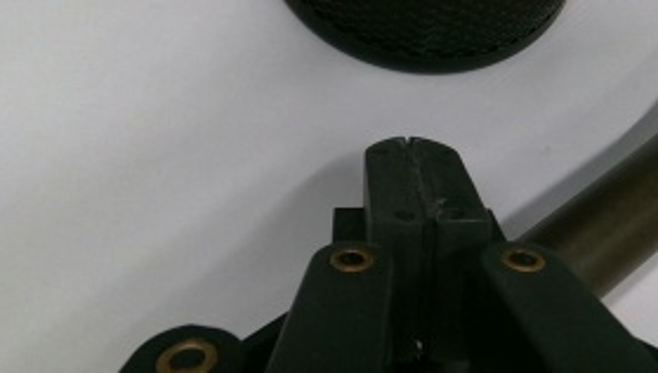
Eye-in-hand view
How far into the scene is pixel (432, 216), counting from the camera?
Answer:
around 6.3 centimetres
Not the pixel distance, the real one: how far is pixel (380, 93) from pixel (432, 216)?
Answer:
around 6.5 centimetres
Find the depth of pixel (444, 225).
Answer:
around 6.1 centimetres
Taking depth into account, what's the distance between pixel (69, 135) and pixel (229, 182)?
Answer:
around 3.7 centimetres
